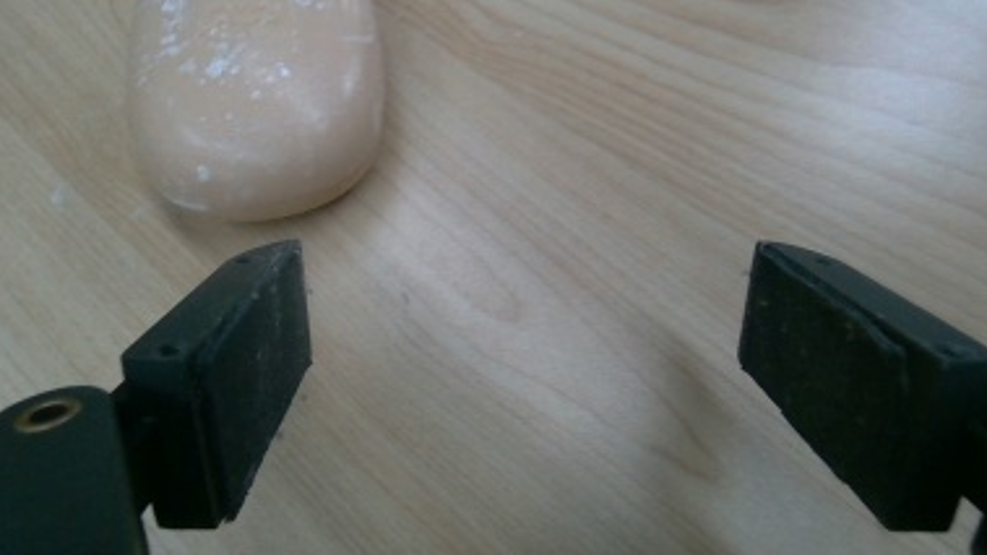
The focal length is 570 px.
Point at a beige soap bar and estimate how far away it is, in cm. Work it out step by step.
Position in the image: (256, 82)
Edges: (131, 75), (381, 75)
Apparent size = 381 - 131 = 250 px
Physical size ~ 5.3 cm
Distance = focal length * physical size / apparent size = 570 * 5.3 / 250 = 12.1 cm
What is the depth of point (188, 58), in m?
0.118
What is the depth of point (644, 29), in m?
0.160
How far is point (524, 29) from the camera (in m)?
0.160
